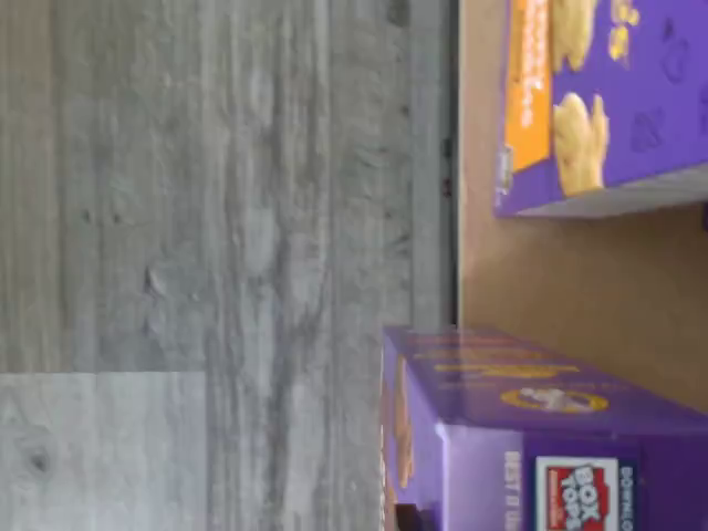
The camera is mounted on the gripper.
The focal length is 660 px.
**Distance of the spot at column 392, row 70 from the lens, in cm? Just the number.**
39.4

**When you look at this photo, can you tell me which of the two, the spot at column 500, row 51 or the spot at column 132, row 375, is positioned farther away from the camera that took it?**
spot at column 132, row 375

**how far away is the spot at column 80, row 336 from the camera in this shot
Report lengths in cm. Just the number.**
38.8

**Give me the direct distance from the spot at column 80, row 336 to the spot at column 132, row 375. Report lengths in cm. Just the number.**
3.7

**Which one's further back, the spot at column 357, row 193 or the spot at column 618, row 367?**
spot at column 357, row 193

**Tell me the distance from the viewpoint to the spot at column 63, row 451. Report lengths in cm. Just the number.**
38.9

